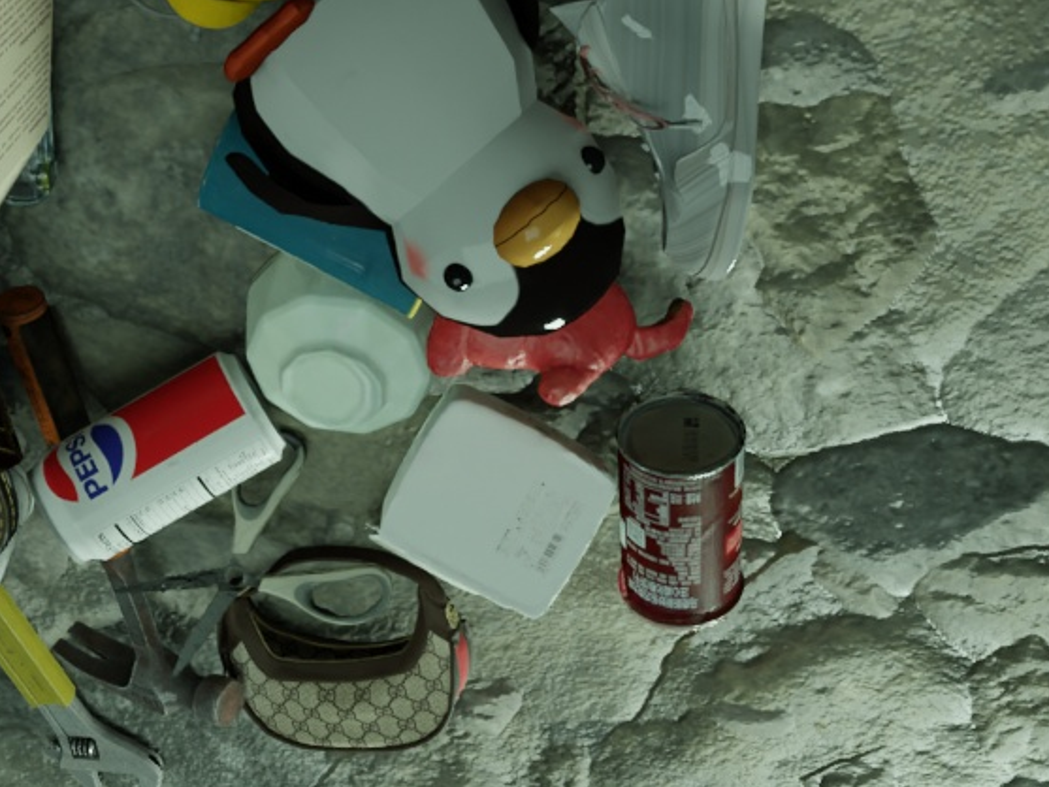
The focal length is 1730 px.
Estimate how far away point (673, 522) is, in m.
0.919
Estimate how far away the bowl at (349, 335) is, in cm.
92.9
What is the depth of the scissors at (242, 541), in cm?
102.4
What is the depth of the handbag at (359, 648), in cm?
110.1
